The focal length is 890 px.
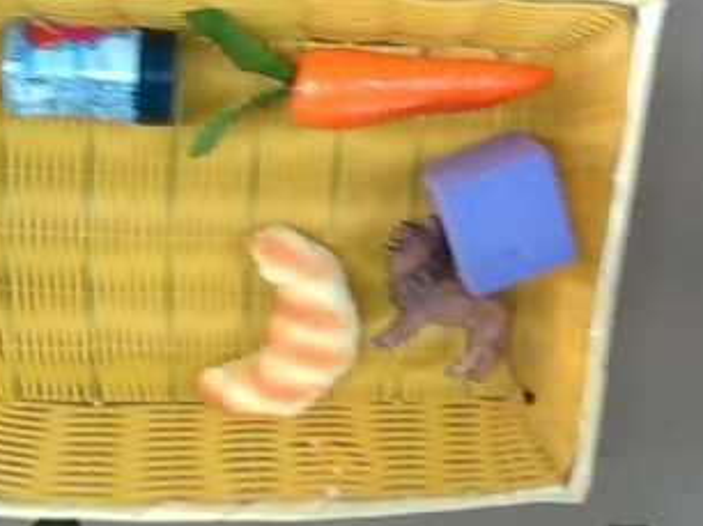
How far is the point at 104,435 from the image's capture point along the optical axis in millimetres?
529

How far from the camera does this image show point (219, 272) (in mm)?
517

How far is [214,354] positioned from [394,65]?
0.202m

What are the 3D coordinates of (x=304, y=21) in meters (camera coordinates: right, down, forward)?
(-0.023, -0.122, 0.445)

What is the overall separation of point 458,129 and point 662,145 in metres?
0.125

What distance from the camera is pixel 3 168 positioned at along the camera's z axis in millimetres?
485

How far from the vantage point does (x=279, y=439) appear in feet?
1.751

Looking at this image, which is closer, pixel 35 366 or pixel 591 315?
pixel 591 315

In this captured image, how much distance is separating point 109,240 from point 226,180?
73mm

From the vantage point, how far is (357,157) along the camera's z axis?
499 millimetres

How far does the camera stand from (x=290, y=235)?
494 mm

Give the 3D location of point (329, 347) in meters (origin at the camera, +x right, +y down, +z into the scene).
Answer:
(-0.011, 0.046, 0.496)

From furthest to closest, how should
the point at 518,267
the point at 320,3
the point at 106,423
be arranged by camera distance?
1. the point at 106,423
2. the point at 518,267
3. the point at 320,3

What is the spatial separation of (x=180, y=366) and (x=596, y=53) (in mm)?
297

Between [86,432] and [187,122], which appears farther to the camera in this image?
[86,432]

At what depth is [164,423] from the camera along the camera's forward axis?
537mm

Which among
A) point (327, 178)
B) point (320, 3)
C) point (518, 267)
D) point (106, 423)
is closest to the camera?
point (320, 3)

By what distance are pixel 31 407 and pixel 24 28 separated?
0.747 ft

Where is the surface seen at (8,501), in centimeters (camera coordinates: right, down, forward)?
(-18.4, 12.8, 49.7)

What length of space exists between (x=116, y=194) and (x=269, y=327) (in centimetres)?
11.2

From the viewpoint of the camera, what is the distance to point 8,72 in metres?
0.417

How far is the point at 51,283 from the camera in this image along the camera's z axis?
51.2cm
